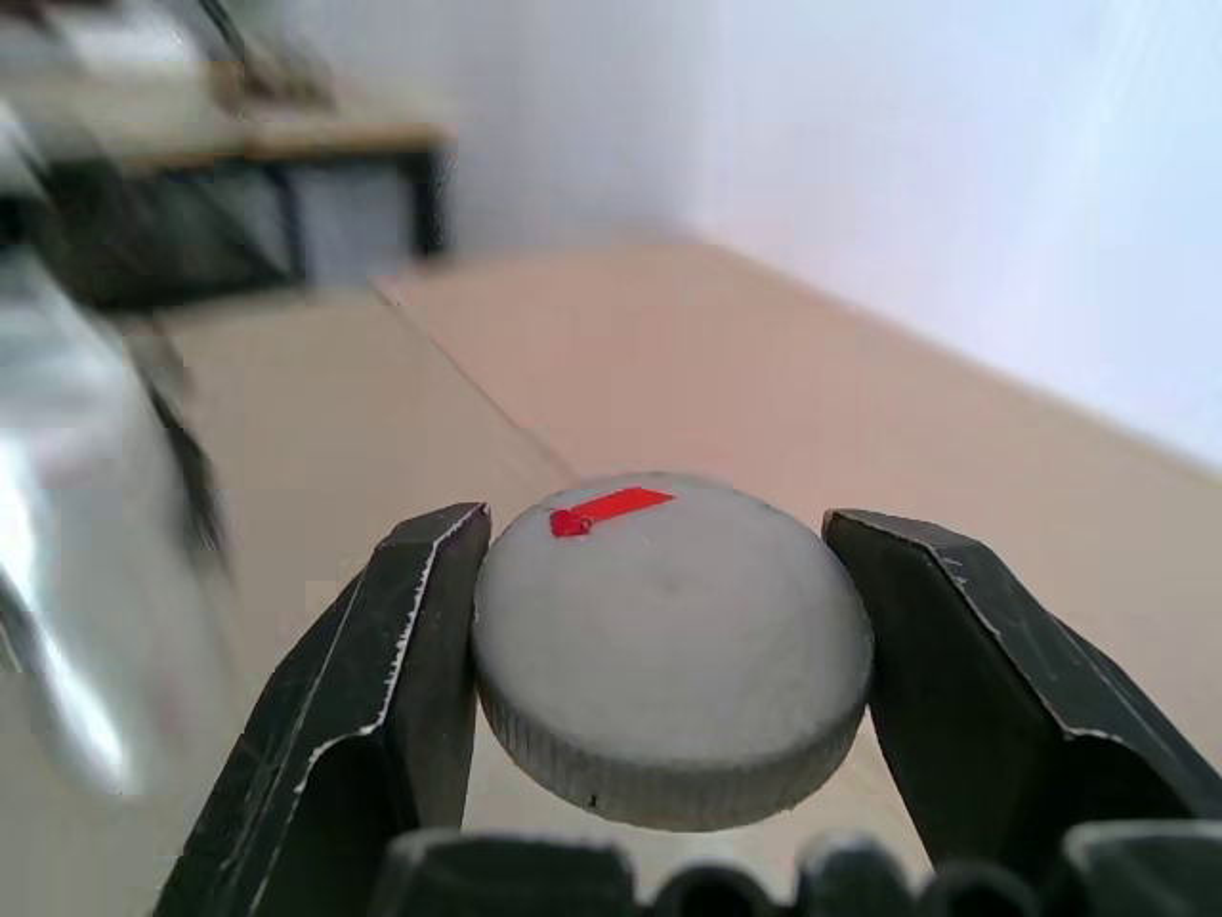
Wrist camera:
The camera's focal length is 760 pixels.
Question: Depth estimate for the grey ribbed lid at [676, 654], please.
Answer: 8.0 centimeters

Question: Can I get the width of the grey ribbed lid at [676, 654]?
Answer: 4.3 centimeters

